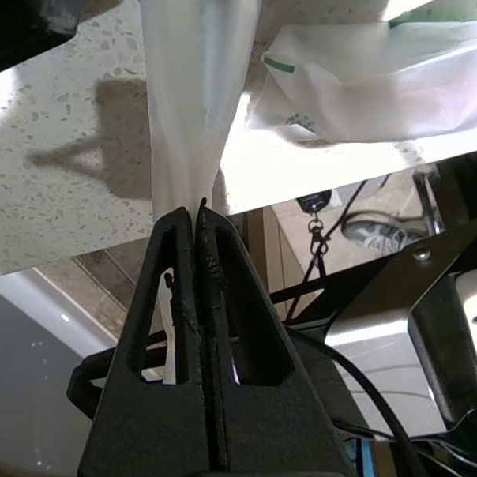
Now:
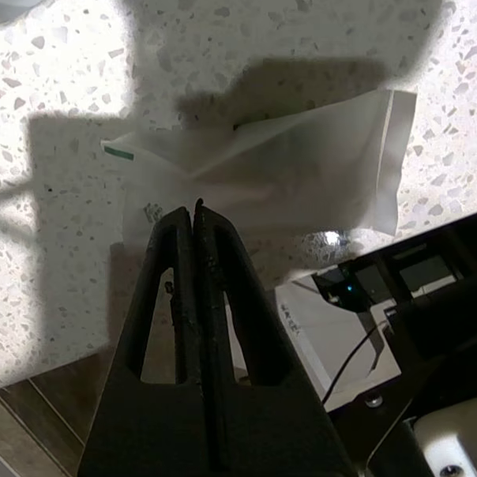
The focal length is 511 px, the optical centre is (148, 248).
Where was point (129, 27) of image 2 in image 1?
out of view
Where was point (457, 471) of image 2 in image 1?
out of view
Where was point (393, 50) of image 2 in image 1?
out of view
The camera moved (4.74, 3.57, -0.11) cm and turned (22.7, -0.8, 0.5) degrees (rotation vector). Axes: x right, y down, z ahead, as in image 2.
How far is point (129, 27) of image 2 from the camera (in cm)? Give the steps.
In image 1: out of view, so can't triangulate
Depth ≈ 16.0 cm
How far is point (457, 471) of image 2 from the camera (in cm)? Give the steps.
In image 1: out of view, so can't triangulate
Depth ≈ 25.6 cm
